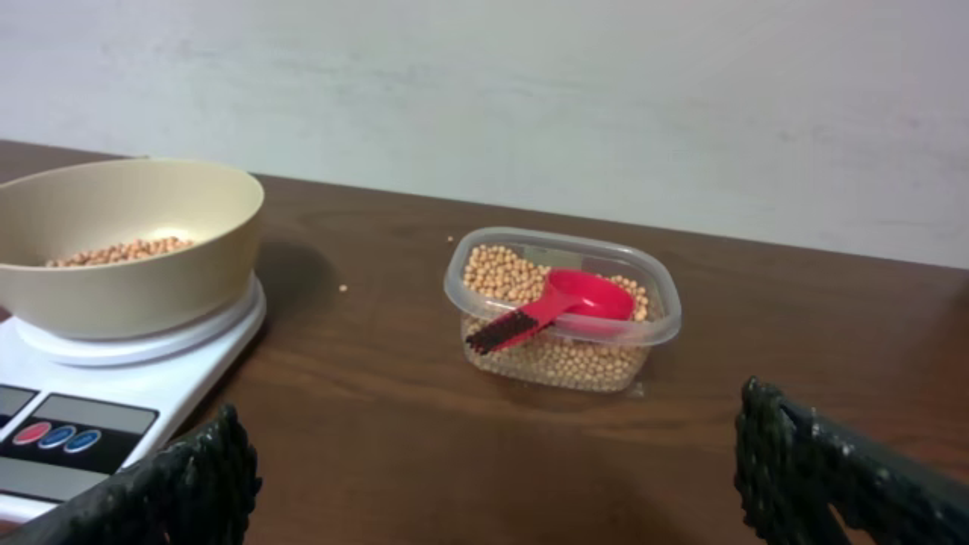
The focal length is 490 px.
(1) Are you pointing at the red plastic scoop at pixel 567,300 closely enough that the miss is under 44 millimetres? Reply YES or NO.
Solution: NO
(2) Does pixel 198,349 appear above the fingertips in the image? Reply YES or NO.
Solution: YES.
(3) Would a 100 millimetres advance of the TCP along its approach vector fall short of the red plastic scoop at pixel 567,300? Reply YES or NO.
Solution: YES
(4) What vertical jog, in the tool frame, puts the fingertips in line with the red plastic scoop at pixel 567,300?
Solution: The gripper should go 78 millimetres down.
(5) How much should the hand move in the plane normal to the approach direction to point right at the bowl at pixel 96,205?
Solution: Shift 286 millimetres left and 35 millimetres down.
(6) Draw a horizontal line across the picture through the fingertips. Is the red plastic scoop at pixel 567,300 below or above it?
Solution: In the picture, the red plastic scoop at pixel 567,300 is above the fingertips.
